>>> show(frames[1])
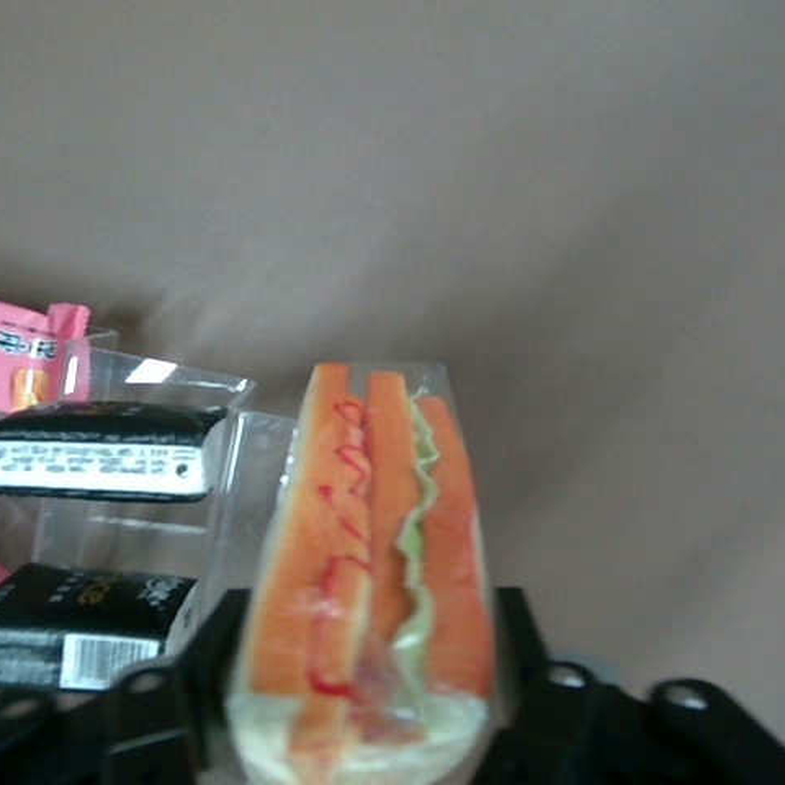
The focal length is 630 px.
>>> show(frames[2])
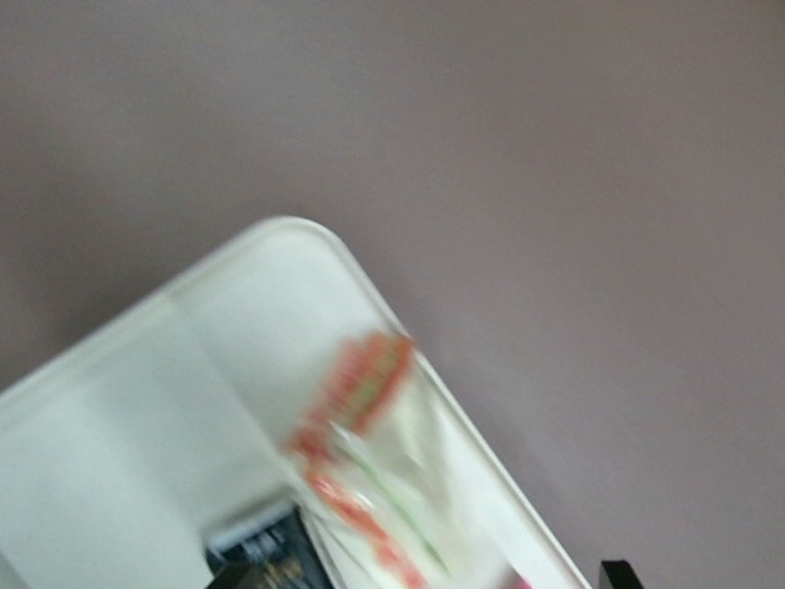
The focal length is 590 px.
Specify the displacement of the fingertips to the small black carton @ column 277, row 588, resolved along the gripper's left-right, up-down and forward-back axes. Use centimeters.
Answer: 9.4 cm to the left, then 8.4 cm down, then 14.6 cm forward
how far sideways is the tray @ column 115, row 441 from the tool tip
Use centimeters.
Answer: 19.0 cm to the left
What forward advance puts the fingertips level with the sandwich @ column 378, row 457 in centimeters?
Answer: Approximately 18.0 cm
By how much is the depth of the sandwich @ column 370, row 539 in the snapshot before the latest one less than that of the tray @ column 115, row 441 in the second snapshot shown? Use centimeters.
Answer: 18.3 cm
